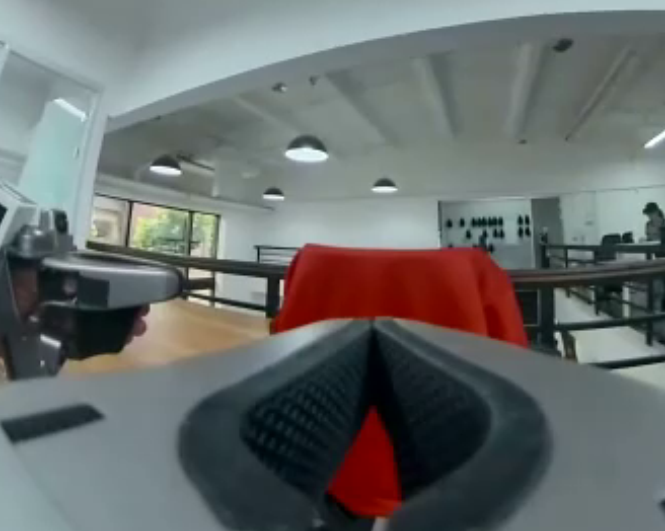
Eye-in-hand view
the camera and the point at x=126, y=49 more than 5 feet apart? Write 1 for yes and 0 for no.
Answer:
1
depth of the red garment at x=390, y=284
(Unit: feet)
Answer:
1.3 feet
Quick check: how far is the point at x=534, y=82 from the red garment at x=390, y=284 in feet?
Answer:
17.2 feet
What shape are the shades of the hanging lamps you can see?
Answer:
The lamp shades are dome-shaped.
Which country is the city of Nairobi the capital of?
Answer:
Nairobi is the capital of Kenya.
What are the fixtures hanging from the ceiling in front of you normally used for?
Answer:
They are normally used to light up the room.
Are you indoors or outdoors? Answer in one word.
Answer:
Indoors
